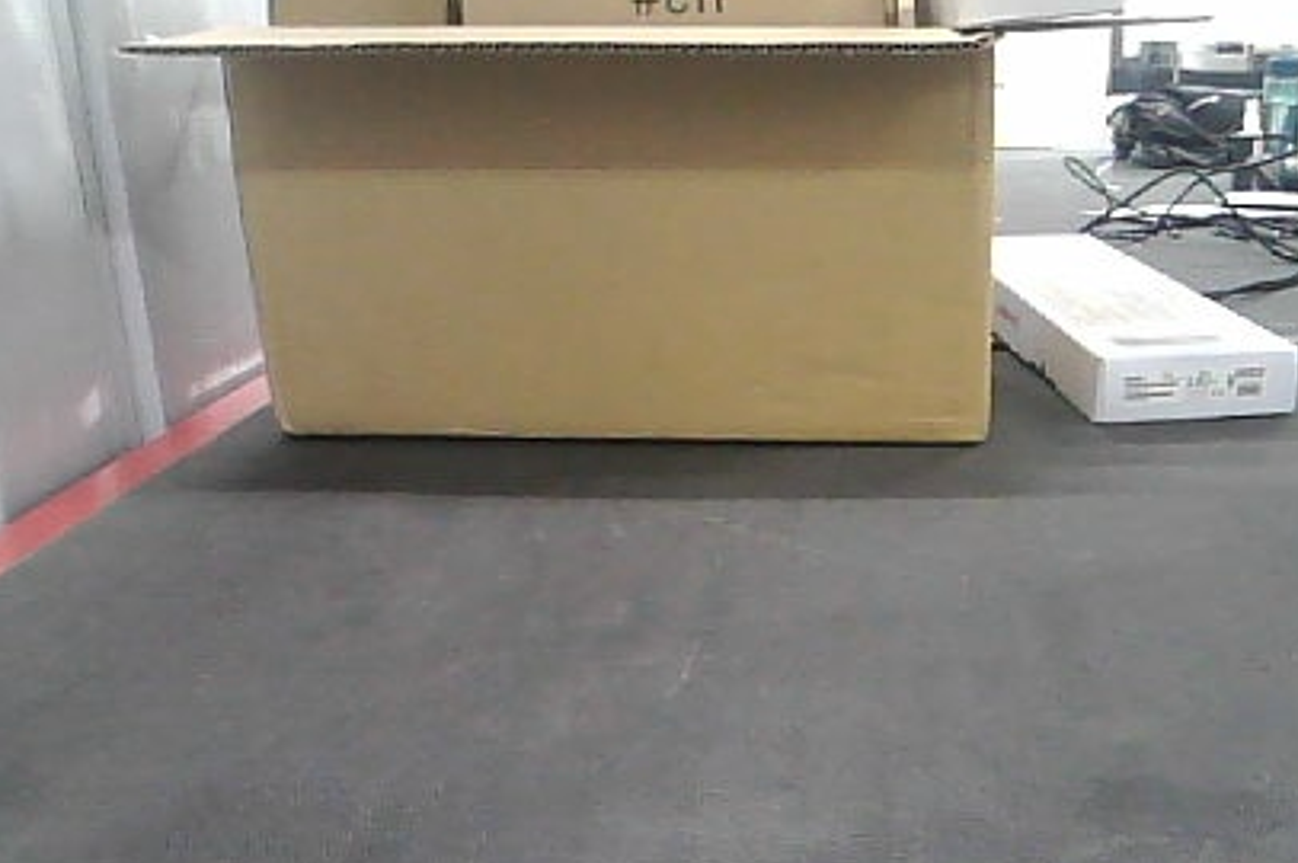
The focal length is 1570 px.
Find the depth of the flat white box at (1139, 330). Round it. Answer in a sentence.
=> The flat white box at (1139, 330) has a depth from the camera of 43 in.
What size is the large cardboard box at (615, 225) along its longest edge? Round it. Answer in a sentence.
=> At full length, the large cardboard box at (615, 225) measures close to 17 in.
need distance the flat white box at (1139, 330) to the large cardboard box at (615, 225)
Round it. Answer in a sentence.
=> The vector from the flat white box at (1139, 330) to the large cardboard box at (615, 225) has a length of 15 in.
